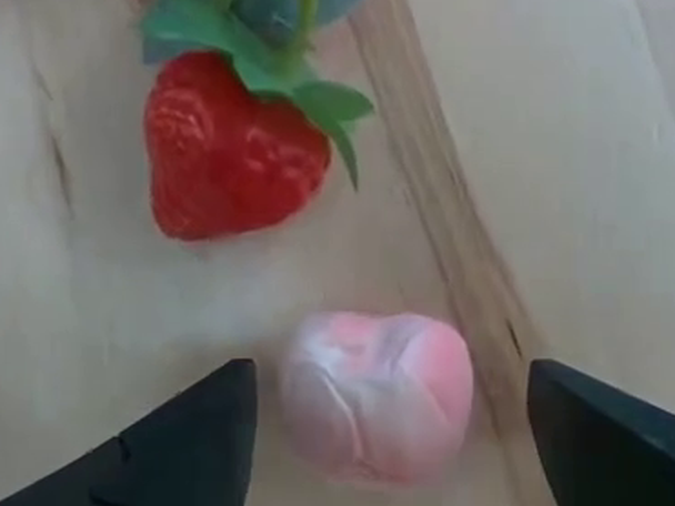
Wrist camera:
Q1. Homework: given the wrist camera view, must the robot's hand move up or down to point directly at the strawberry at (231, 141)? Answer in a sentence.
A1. Nudge it up.

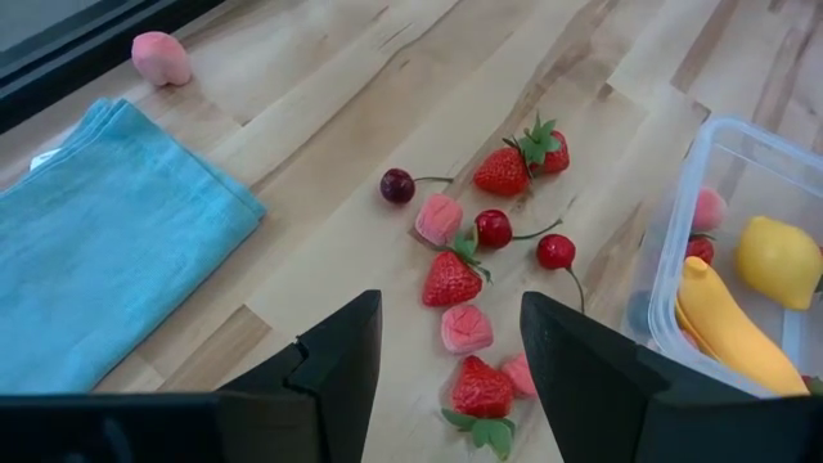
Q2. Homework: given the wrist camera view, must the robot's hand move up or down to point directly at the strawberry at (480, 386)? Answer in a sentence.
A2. Nudge it down.

